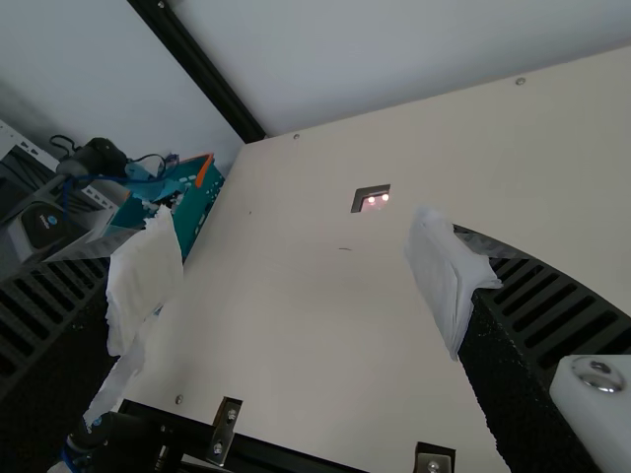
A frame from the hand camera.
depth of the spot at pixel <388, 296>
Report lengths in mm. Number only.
515

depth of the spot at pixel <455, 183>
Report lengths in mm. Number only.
568

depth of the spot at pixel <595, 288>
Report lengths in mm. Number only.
402

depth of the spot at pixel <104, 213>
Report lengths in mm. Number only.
1312

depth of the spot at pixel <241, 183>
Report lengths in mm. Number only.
848

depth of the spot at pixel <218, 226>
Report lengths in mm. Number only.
801

